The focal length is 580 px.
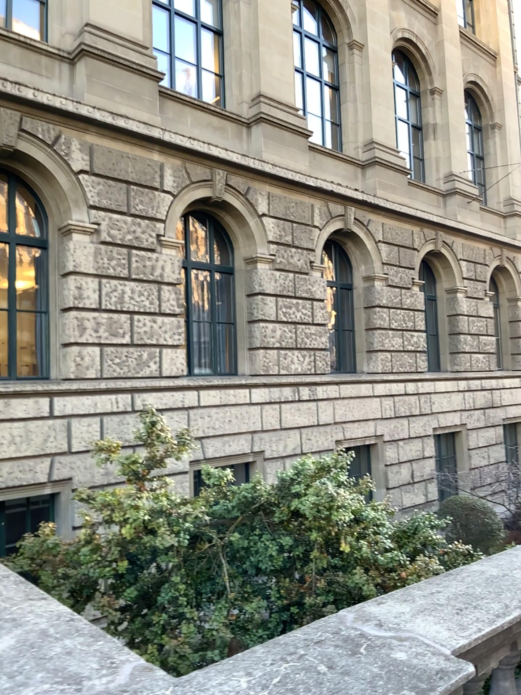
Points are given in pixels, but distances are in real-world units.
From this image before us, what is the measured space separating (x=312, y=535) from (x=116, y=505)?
93 cm

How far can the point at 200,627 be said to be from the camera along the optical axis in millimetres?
2570

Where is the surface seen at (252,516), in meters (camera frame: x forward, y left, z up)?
(3.08, 0.04, -0.93)

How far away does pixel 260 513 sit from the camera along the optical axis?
122 inches

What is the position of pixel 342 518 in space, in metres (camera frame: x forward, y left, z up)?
(2.79, -0.40, -0.86)

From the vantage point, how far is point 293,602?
282 cm

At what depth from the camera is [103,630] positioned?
2711 mm

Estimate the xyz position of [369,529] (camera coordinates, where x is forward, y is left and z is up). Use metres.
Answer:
(2.89, -0.55, -0.94)

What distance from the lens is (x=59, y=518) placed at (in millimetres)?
3420

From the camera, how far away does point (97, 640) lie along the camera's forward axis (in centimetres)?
140

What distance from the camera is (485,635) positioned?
1.47 metres

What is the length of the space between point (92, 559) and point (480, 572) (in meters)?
1.77

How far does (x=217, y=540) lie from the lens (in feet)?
9.43

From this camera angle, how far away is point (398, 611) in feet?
5.09
